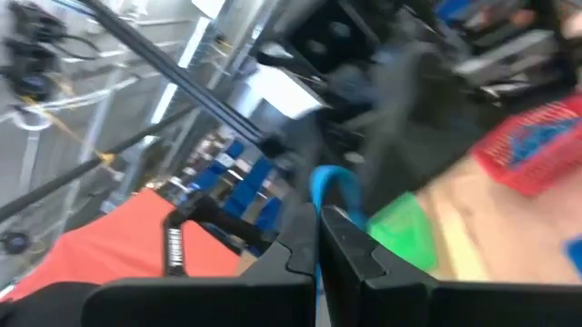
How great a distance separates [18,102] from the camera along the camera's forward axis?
2.653 meters

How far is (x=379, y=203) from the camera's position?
0.120 meters

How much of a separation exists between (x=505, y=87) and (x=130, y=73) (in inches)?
163.31

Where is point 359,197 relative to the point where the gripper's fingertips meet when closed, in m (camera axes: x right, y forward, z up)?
(0.016, 0.007, 0.006)

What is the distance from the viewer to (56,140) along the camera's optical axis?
322.1 cm

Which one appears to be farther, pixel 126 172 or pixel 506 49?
pixel 126 172

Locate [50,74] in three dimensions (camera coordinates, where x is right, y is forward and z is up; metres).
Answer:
(-2.226, 2.689, 0.848)

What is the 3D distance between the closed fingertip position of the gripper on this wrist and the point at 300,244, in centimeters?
3.8

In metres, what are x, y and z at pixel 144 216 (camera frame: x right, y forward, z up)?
(-1.155, 2.291, -0.396)

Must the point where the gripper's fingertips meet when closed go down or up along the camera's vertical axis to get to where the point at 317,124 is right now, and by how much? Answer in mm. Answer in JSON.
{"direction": "up", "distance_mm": 44}

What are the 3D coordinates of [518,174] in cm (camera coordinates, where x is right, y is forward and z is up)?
(30.4, 39.1, -1.2)

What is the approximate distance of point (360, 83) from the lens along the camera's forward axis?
0.178 metres

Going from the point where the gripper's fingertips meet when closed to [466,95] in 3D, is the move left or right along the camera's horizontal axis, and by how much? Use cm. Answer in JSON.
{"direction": "right", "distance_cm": 7.0}

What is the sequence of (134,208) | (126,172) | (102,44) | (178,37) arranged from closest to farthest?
(134,208)
(102,44)
(178,37)
(126,172)

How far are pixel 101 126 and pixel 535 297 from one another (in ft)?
14.283

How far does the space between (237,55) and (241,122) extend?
427.0cm

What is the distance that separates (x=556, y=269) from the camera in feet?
1.068

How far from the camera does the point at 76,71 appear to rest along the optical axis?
293.7 cm

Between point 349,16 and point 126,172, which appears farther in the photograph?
point 126,172

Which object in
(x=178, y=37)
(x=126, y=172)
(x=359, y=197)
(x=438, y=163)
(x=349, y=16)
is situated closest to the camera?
(x=359, y=197)

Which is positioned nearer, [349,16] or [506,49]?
[506,49]

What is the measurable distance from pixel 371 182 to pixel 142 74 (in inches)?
168.33

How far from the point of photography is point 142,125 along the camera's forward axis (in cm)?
431.1

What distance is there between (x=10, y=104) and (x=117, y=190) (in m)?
1.941

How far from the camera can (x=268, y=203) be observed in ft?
14.897

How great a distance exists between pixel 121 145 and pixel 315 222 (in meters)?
4.164

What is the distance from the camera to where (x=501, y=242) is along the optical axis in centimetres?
40.3
